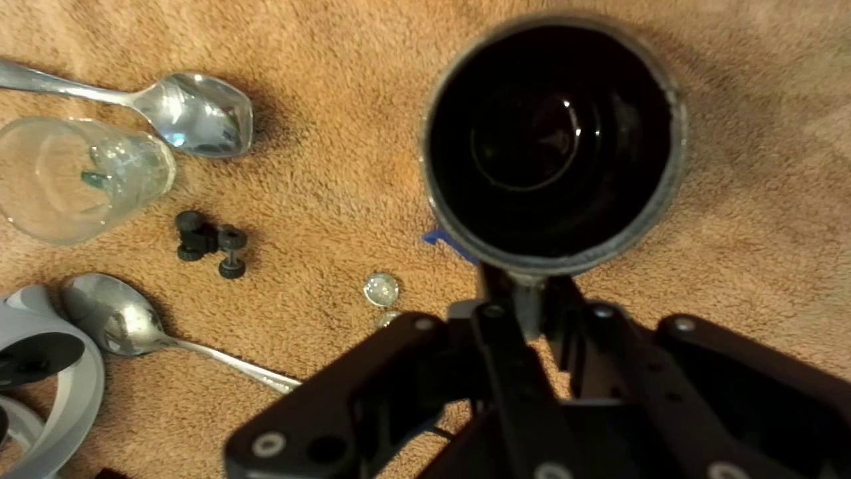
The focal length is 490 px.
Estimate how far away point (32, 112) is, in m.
0.244
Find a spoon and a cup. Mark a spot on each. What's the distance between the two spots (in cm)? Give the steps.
Spoon: pixel (193, 107), depth: about 22.2 cm
Cup: pixel (87, 170), depth: about 22.7 cm
Gap in the image plane: about 5.9 cm
Depth gap = 22.7 - 22.2 = 0.5 cm
Distance = sqrt(gap in the image plane^2 + depth gap^2) = sqrt(5.9^2 + 0.5^2) = 5.9 cm
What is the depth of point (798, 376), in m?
0.100
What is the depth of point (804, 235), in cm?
25.6
